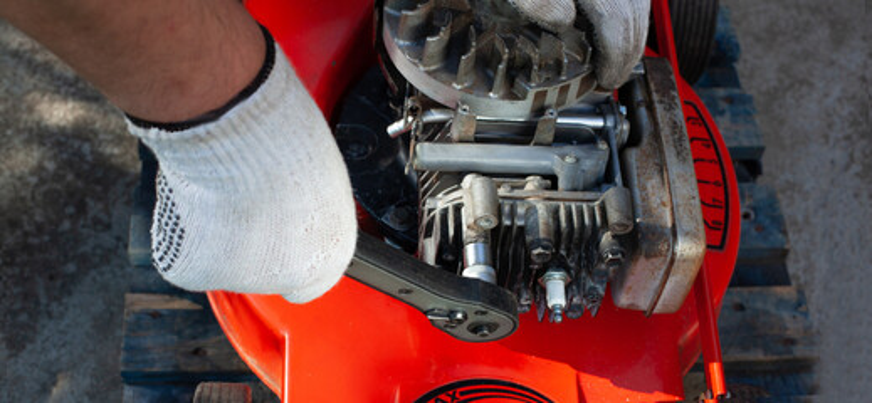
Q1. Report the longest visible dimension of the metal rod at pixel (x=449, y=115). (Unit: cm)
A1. 14.3 centimeters.

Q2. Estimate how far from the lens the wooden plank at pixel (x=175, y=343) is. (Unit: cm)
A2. 105.3 centimeters.

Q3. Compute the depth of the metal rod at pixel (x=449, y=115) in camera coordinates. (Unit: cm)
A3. 86.5 centimeters.

